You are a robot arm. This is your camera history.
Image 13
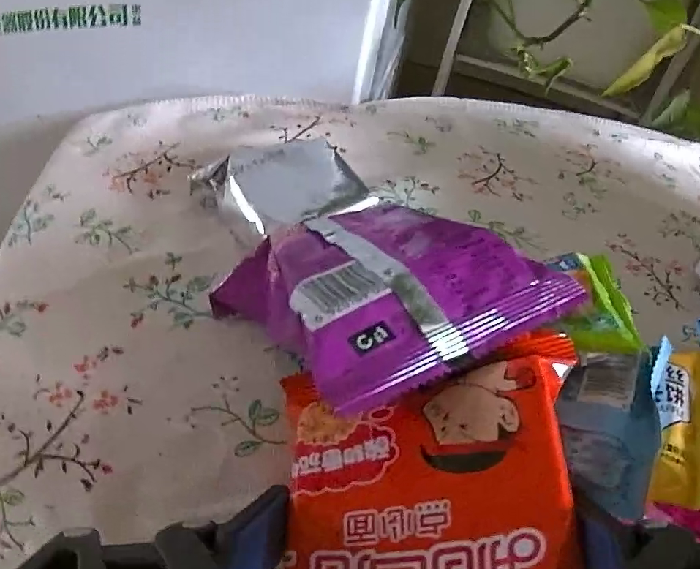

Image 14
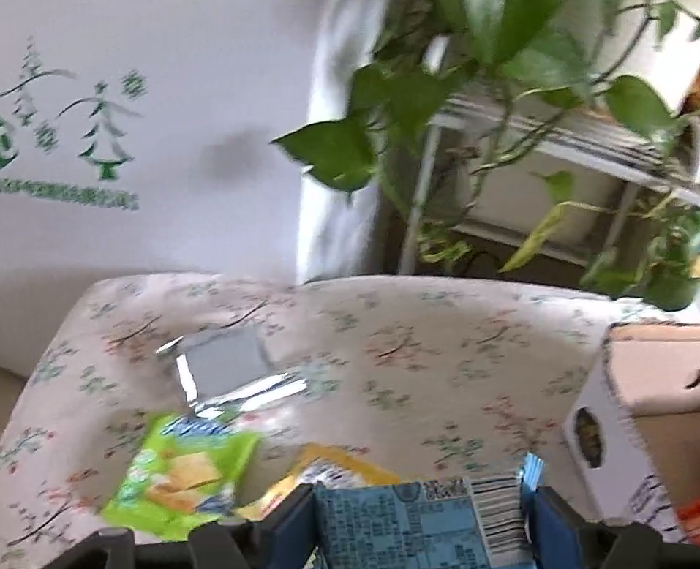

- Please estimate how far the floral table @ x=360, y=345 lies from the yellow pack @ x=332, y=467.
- 5.0 in
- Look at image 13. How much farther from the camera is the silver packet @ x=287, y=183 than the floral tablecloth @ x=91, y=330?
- 1.6 in
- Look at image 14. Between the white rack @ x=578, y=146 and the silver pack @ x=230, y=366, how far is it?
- 11.6 in
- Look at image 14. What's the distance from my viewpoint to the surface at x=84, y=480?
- 10.9 in
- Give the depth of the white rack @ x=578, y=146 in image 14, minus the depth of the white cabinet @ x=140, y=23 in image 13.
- 2.3 in
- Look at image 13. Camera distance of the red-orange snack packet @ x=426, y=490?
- 4.8 in
